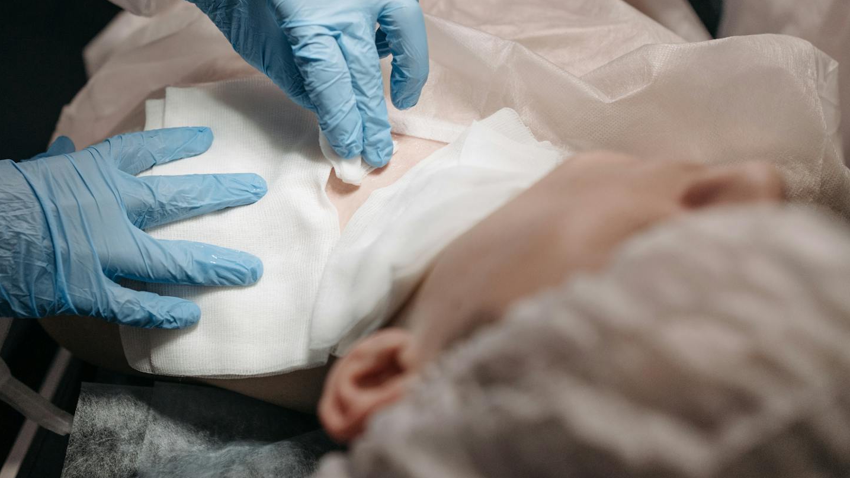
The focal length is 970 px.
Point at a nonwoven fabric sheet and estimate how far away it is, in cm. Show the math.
Pixel: (254, 230)
Endpoints: (231, 375), (263, 77)
Apparent size = √((263 - 231)² + (375 - 77)²) = 300 px
Real size ≈ 16.5 cm
Distance = focal length · real size / apparent size = 970 · 16.5 / 300 = 53.4 cm
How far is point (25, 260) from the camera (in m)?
0.51
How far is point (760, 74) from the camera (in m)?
0.52
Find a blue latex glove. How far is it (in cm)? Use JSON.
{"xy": [65, 233], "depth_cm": 51.1}
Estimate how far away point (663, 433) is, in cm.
31.9
